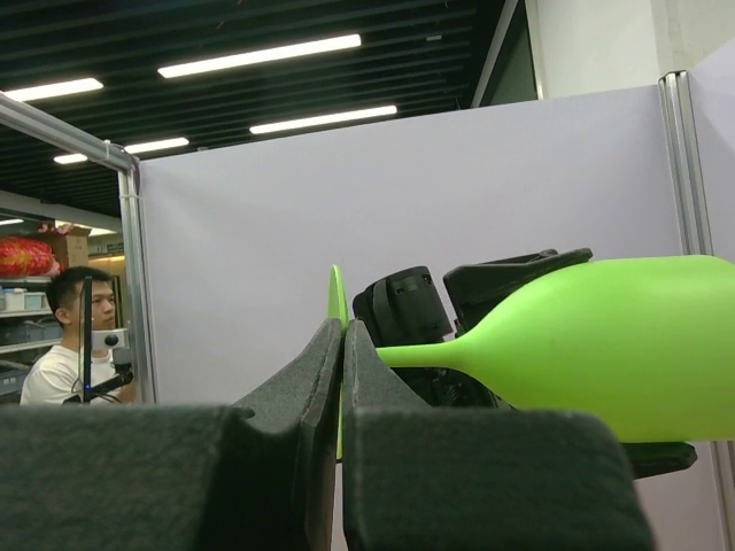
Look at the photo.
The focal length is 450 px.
(1) Depth to the surface at <98, 29>, please. I need it in meters.
Solution: 2.15 metres
(2) How far is the surface at <157, 294> from me, looking through this camera, in meters?
Solution: 0.87 metres
(3) Distance between the surface at <355, 121> and the surface at <98, 29> please
I need it in meters.
Solution: 1.81 metres
(4) i need the depth for the surface at <292, 211>
I need it in meters.
Solution: 0.85 metres
(5) Roughly how far is the surface at <157, 294> from the surface at <329, 232> in the actual scene, in meters?
Solution: 0.36 metres
(6) depth from camera for the surface at <355, 121>
I need it in meters.
Solution: 3.49 metres
(7) Find the depth of the surface at <329, 232>. I need it in meters.
Solution: 0.84 metres
